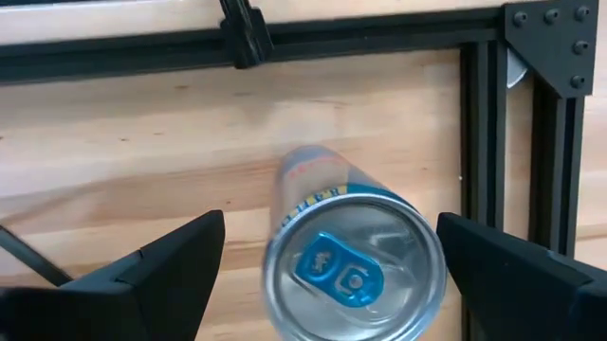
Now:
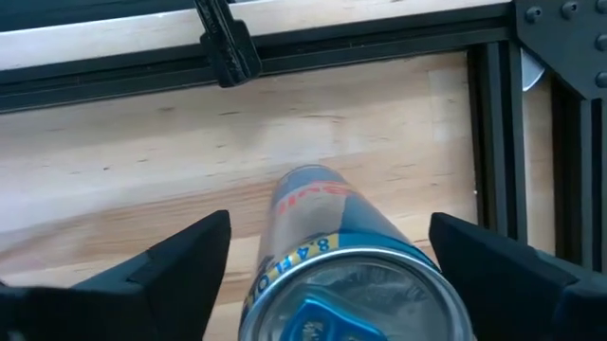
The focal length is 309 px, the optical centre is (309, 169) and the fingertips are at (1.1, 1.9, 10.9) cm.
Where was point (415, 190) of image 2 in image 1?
[407, 173]
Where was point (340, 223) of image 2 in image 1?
[347, 180]
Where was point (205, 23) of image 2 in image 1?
[226, 8]
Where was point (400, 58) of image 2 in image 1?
[400, 51]
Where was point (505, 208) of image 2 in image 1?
[485, 194]
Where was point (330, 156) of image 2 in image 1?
[331, 138]
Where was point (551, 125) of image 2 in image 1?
[531, 119]
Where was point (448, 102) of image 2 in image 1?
[440, 95]
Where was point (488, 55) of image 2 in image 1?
[479, 53]
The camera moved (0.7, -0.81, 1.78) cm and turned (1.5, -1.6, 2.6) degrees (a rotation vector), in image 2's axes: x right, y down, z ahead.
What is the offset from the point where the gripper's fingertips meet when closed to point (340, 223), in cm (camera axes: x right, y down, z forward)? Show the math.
Same point in image 1: (347, 180)
Lens distortion: small
Without the rotation = (347, 180) rotated by (-1.5, 1.6, -2.6) degrees = (356, 186)
Parallax in y = 186 - 223 = -37 px
Pixels from centre = 186 - 169 = 17 px
Depth = (focal length * move down - pixels from centre * move ahead) / parallax = (309 * (-0.81) - 17 * 1.78) / (-37) = (-250.29 - 30.26) / (-37) = -280.55 / (-37) = 7.6 cm
Right of the camera = (x - centre x) * depth / focal length = (340 - 309) * 7.6 / 309 = 0.8 cm
Down from the camera = (y - centre y) * depth / focal length = (223 - 169) * 7.6 / 309 = 1.3 cm
From the fingertips = (right, down, depth) - fingertips = (0.8, 1.3, 7.6) - (1.1, 1.9, 10.9) = (-0.3, -0.6, -3.3) cm
If I closed now, would that point be between the fingertips? maybe
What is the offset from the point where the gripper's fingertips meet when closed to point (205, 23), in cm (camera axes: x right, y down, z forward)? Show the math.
Same point in image 1: (226, 8)
Lens distortion: small
Without the rotation = (226, 8) rotated by (-1.5, 1.6, -2.6) degrees = (229, 23)
Parallax in x = 229 - 205 = 24 px
Pixels from centre = 229 - 309 = -80 px
Depth = (focal length * move right - pixels from centre * move ahead) / parallax = (309 * 0.7 - (-80) * 1.78) / 24 = (216.3 - (-142.4)) / 24 = 358.7 / 24 = 14.9 cm
Right of the camera: about -5.1 cm
Down from the camera: about -7.2 cm
From the fingertips = (right, down, depth) - fingertips = (-5.1, -7.2, 14.9) - (1.1, 1.9, 10.9) = (-6.2, -9.1, 4.0) cm
If I closed now, would that point be between the fingertips? no
